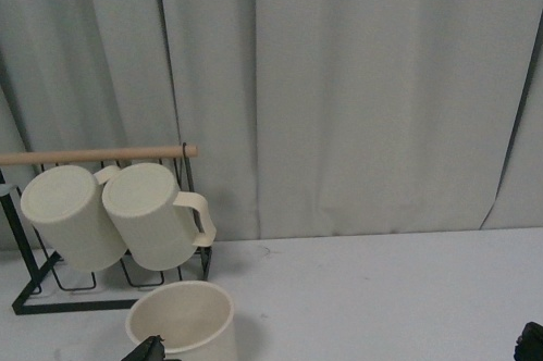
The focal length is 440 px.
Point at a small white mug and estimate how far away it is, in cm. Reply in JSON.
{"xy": [148, 209], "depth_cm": 41.5}
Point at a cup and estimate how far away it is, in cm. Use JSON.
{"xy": [189, 312], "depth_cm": 43.0}
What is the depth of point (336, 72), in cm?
49.6
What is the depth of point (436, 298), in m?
0.52
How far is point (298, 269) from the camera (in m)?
0.58
